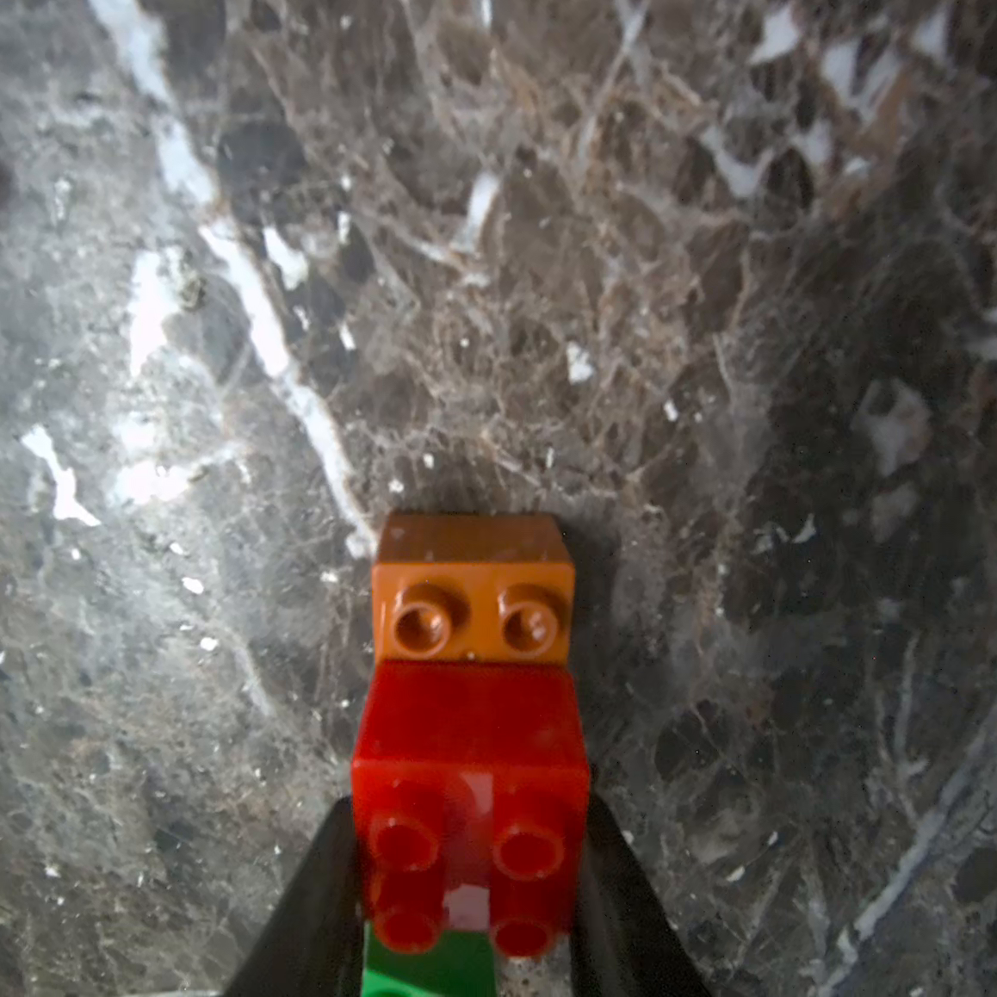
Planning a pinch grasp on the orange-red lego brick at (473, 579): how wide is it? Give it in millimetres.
31 millimetres

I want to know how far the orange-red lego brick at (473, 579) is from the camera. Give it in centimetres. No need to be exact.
9 centimetres

